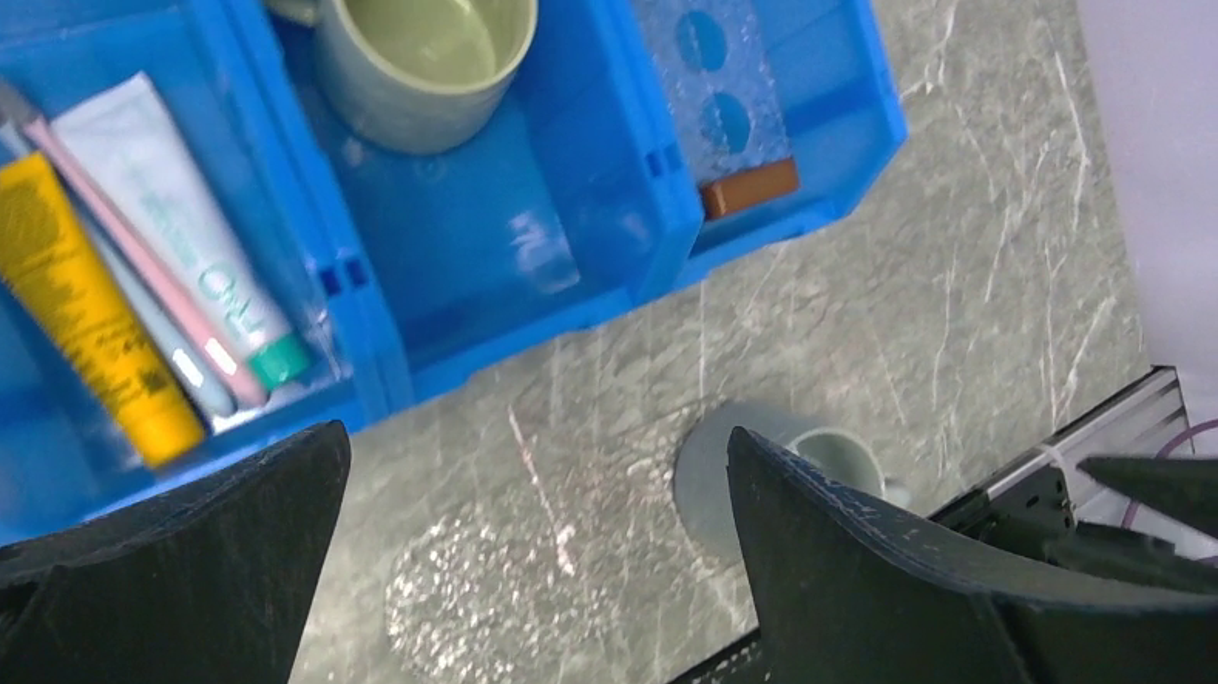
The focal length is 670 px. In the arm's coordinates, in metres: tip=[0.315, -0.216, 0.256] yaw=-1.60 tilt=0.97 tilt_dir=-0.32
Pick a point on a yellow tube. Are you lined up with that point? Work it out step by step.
Yellow tube: at (11, 210)
Going straight down, the gripper lands at: (405, 406)
Gap right in the picture ≈ -0.170 m
Gap up in the picture ≈ 0.086 m
Picture right, in the arm's axes = (cos(yaw), sin(yaw)) = (cos(-1.60), sin(-1.60)) = (-0.029, -1.000)
Picture up, in the arm's axes = (-sin(yaw), cos(yaw)) = (1.000, -0.029)
Move = gap right × picture right + gap up × picture up = -0.170 × (-0.029, -1.000) + 0.086 × (1.000, -0.029) = (0.091, 0.168) m
New position = tip + move = (0.315, -0.216) + (0.091, 0.168) = (0.406, -0.048) m
Length of the move = √(0.091² + 0.168²) = 0.191 m
Lined up (within 0.02 m)? 0.191 ≥ 0.02, so no
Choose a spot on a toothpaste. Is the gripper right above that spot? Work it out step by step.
Toothpaste: at (119, 135)
Going straight down, the gripper lands at: (405, 406)
Gap right in the picture ≈ -0.129 m
Gap up in the picture ≈ 0.126 m
Picture right, in the arm's axes = (cos(yaw), sin(yaw)) = (cos(-1.60), sin(-1.60)) = (-0.029, -1.000)
Picture up, in the arm's axes = (-sin(yaw), cos(yaw)) = (1.000, -0.029)
Move = gap right × picture right + gap up × picture up = -0.129 × (-0.029, -1.000) + 0.126 × (1.000, -0.029) = (0.130, 0.125) m
New position = tip + move = (0.315, -0.216) + (0.130, 0.125) = (0.445, -0.091) m
Length of the move = √(0.130² + 0.125²) = 0.180 m
Lined up (within 0.02 m)? 0.180 ≥ 0.02, so no
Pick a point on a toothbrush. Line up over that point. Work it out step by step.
Toothbrush: at (20, 111)
Going straight down, the gripper lands at: (405, 406)
Gap right in the picture ≈ -0.166 m
Gap up in the picture ≈ 0.131 m
Picture right, in the arm's axes = (cos(yaw), sin(yaw)) = (cos(-1.60), sin(-1.60)) = (-0.029, -1.000)
Picture up, in the arm's axes = (-sin(yaw), cos(yaw)) = (1.000, -0.029)
Move = gap right × picture right + gap up × picture up = -0.166 × (-0.029, -1.000) + 0.131 × (1.000, -0.029) = (0.136, 0.162) m
New position = tip + move = (0.315, -0.216) + (0.136, 0.162) = (0.451, -0.054) m
Length of the move = √(0.136² + 0.162²) = 0.212 m
Lined up already (within 0.02 m)? 0.212 ≥ 0.02, so no
